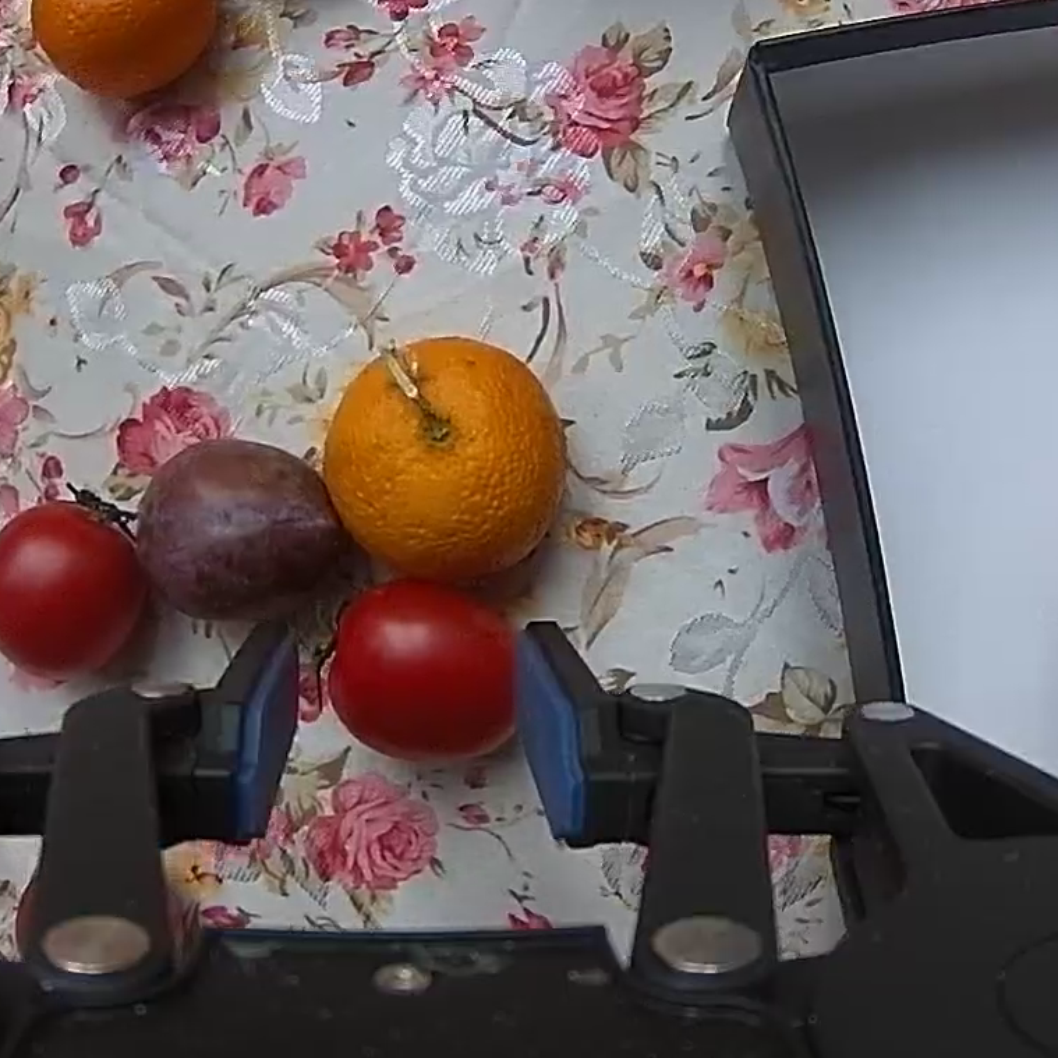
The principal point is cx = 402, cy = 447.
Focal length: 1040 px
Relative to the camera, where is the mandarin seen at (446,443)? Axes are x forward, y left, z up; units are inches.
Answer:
(6.7, -0.2, -0.3)
